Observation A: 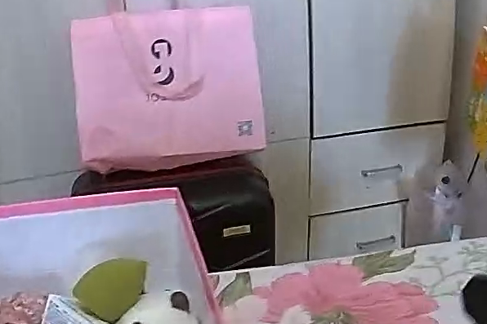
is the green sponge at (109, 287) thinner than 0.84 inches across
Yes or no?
No.
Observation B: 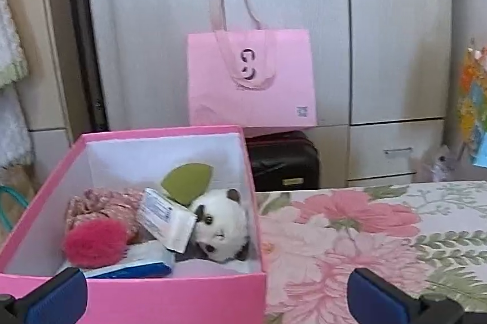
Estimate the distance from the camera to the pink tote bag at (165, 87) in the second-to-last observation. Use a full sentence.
Seen from the camera, the pink tote bag at (165, 87) in the second-to-last observation lies at a depth of 39.5 inches.
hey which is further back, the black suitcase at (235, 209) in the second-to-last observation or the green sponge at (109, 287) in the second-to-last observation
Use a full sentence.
Of the two, the black suitcase at (235, 209) in the second-to-last observation and the green sponge at (109, 287) in the second-to-last observation, the farther is the black suitcase.
